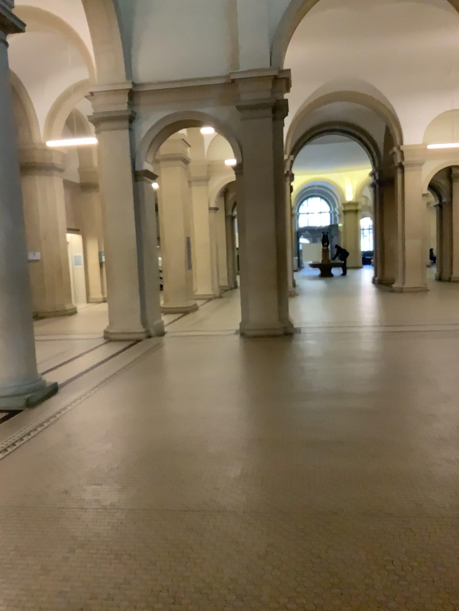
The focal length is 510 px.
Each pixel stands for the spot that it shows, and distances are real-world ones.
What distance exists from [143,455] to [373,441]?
180cm

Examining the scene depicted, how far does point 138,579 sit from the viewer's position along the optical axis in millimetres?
2461

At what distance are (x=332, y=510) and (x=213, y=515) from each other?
0.70 meters

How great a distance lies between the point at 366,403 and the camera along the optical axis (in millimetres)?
4945

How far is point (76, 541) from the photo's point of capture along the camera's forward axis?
2795mm

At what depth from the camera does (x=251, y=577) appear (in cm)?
245

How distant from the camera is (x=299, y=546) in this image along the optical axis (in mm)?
2674

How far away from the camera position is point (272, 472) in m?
3.56

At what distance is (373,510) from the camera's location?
3.00m

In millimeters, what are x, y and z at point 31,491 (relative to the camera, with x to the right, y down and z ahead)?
(-1313, 1285, 3406)

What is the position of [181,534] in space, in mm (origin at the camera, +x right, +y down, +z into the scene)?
(-259, 1306, 2830)

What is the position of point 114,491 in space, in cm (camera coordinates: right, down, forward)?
(-75, 127, 336)

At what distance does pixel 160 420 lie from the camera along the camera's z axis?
4.71 metres

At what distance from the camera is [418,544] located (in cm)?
266
